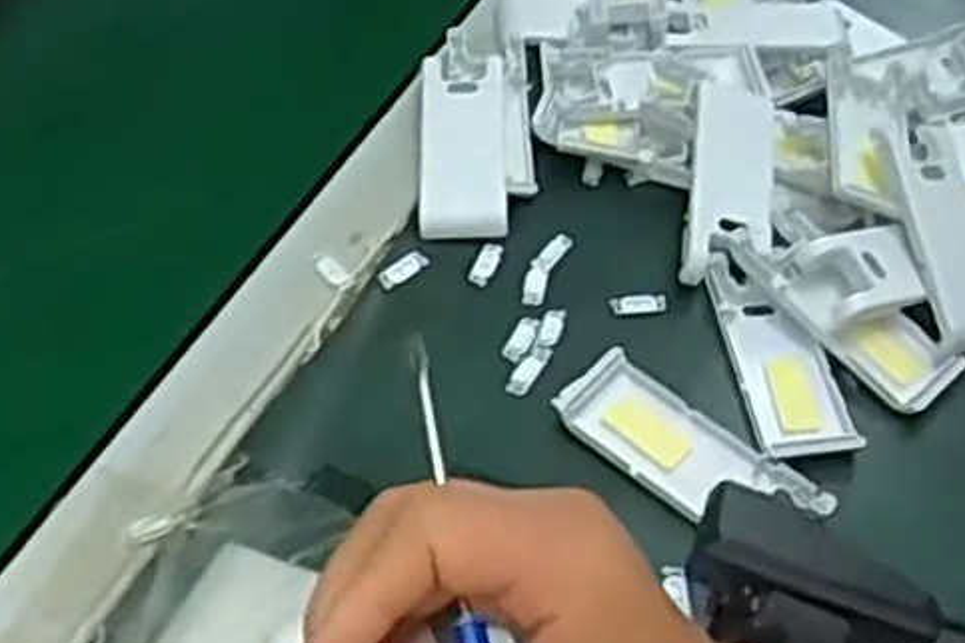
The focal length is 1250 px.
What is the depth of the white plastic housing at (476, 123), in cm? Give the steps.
Endpoints: (461, 28), (455, 241)
Actual size ≈ 10.1 cm
Apparent size = sqrt((461 - 455)^2 + (241 - 28)^2) = 213 px
Distance from the camera = focal length * actual size / apparent size = 1250 * 10.1 / 213 = 59.3 cm
